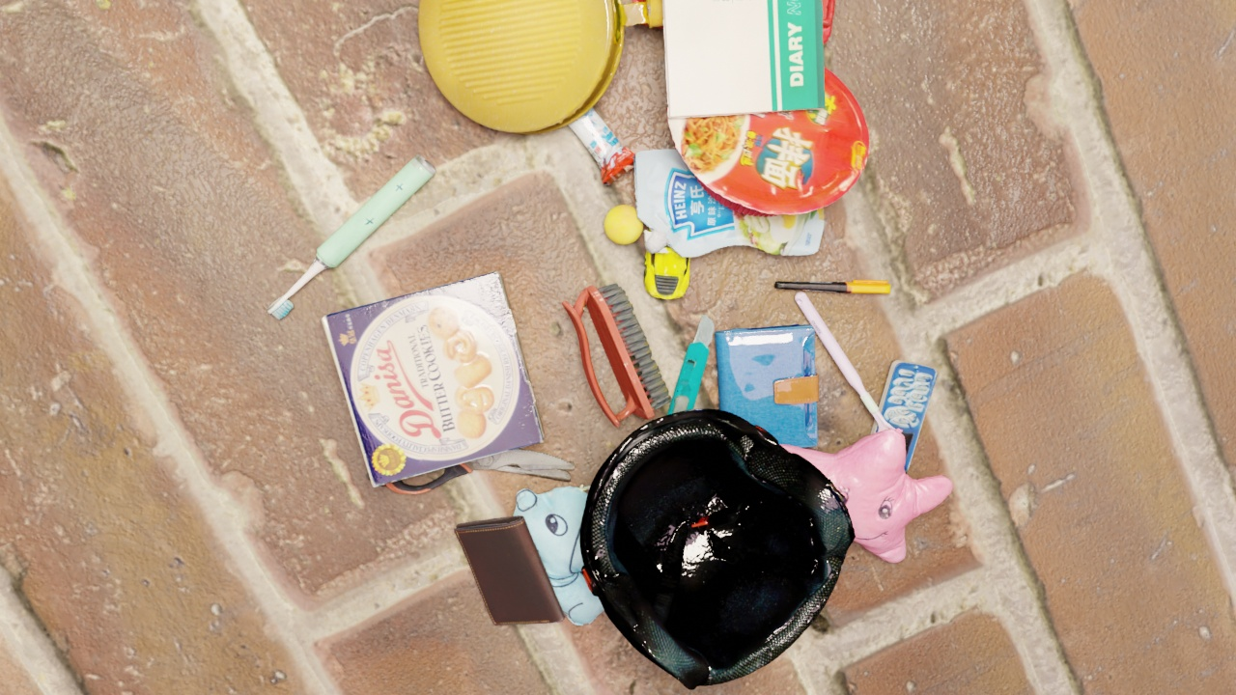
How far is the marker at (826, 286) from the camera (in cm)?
93.5
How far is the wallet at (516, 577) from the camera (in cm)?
94.1
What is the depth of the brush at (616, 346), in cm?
90.8
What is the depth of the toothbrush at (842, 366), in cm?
93.9
